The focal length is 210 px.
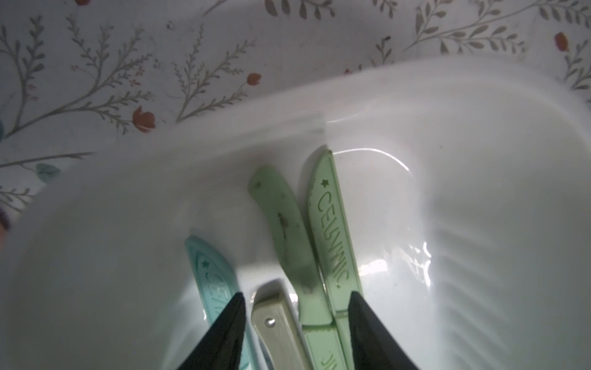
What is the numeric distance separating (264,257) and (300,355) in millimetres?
57

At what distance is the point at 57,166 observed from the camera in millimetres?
104

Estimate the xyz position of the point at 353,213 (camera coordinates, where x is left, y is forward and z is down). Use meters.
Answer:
(-0.032, 0.112, 0.015)

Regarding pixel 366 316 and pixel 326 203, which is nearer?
pixel 366 316

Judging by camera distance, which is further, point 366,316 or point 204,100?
point 204,100

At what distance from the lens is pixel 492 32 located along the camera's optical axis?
105 mm

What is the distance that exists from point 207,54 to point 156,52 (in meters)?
0.024

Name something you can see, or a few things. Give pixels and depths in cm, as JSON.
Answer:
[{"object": "olive folding knife", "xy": [275, 323], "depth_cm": 11.4}, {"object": "green sheathed knife", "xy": [329, 224], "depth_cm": 10.7}, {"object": "teal knife", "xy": [211, 275], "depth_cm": 11.0}]

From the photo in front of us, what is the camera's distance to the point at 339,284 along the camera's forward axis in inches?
4.43

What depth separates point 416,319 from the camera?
0.409ft

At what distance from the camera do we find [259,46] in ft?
0.331

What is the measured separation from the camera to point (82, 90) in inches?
3.92

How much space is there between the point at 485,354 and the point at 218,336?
13.1 centimetres

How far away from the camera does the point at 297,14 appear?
100mm

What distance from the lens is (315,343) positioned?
118mm

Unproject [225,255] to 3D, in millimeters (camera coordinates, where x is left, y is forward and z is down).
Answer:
(38, 112, 36)

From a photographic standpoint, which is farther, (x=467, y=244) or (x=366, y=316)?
(x=467, y=244)

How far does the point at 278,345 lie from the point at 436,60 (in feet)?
0.543
